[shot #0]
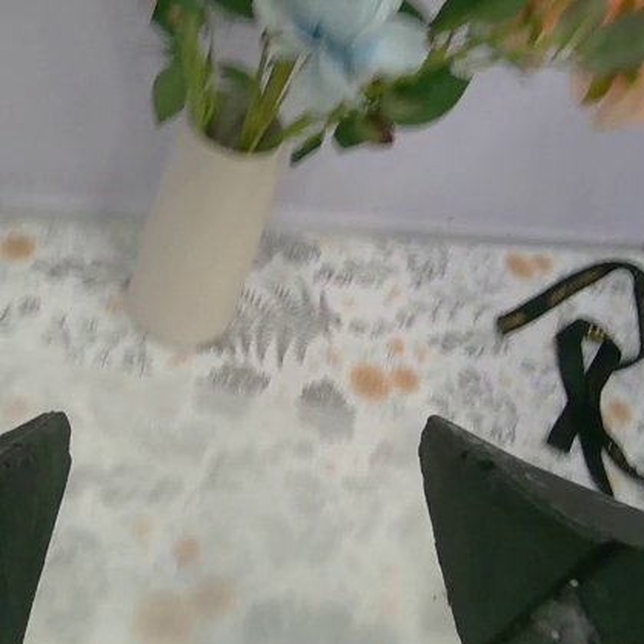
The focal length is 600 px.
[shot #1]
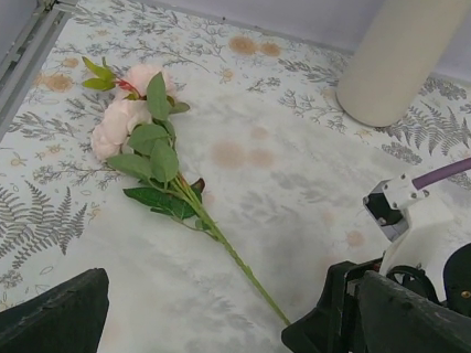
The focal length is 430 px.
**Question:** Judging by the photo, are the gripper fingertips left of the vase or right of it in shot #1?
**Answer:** Left

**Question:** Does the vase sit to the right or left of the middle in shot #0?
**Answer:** Left

